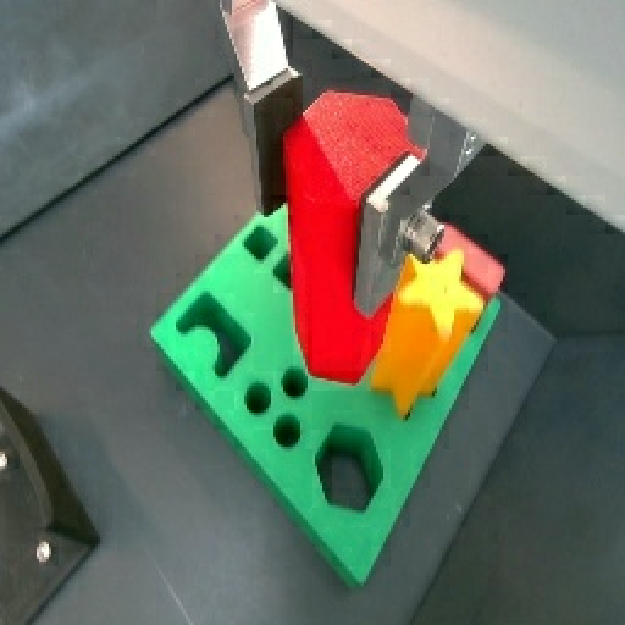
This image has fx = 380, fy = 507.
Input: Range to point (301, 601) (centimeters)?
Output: 29.9 cm
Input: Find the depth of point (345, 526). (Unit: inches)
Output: 10.8 in
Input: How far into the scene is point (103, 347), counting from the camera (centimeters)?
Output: 37.9 cm
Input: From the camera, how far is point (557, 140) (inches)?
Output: 2.4 in
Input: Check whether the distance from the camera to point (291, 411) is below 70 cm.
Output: yes
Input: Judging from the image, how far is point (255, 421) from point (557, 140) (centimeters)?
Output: 26.9 cm
